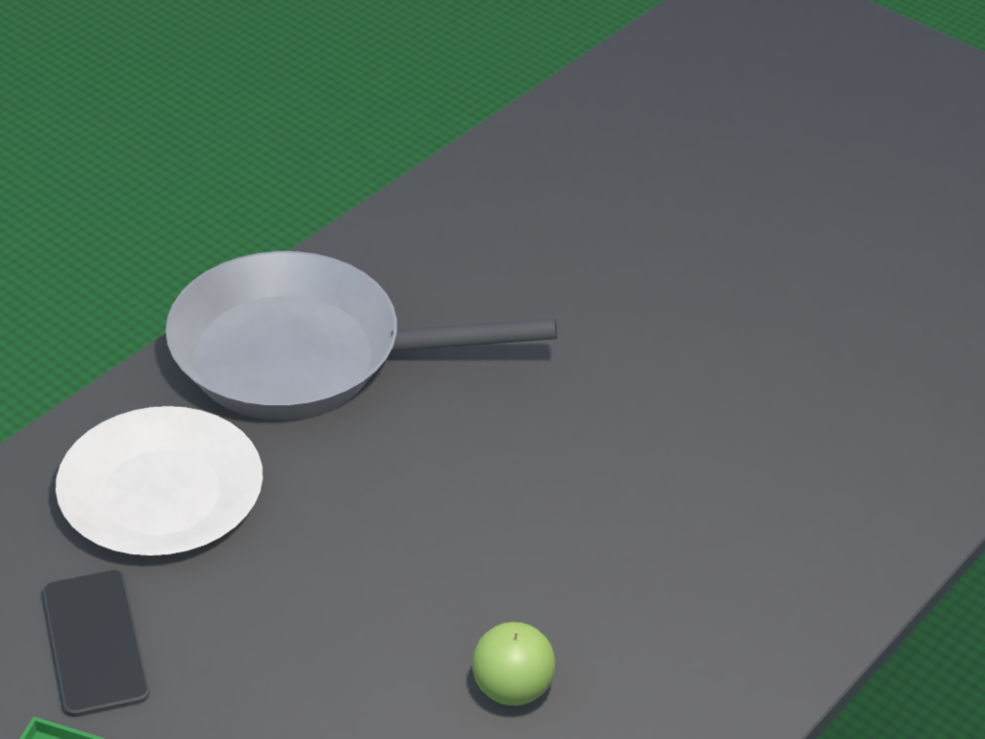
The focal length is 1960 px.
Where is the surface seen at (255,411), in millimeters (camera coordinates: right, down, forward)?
(-240, 42, 1986)

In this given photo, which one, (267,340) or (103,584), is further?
(267,340)

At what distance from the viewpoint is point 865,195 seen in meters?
2.321

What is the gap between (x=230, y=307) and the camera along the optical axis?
6.966 ft

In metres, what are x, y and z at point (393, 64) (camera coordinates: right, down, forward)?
(-0.200, -0.618, 3.981)

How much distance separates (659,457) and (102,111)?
2141 mm

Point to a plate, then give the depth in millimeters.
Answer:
(159, 480), 1935 millimeters

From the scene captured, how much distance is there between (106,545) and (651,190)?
814 mm

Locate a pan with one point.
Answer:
(301, 333)

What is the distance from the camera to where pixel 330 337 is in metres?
2.097

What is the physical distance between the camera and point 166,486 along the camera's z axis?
193.0 centimetres

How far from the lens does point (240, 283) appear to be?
212.6 cm

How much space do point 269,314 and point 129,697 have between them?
0.524 metres

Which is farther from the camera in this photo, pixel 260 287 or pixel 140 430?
pixel 260 287

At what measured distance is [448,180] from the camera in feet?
7.578

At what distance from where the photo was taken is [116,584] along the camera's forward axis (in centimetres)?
183.1

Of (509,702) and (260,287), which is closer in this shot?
(509,702)

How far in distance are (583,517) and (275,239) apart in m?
1.749

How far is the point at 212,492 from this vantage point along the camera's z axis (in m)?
1.927
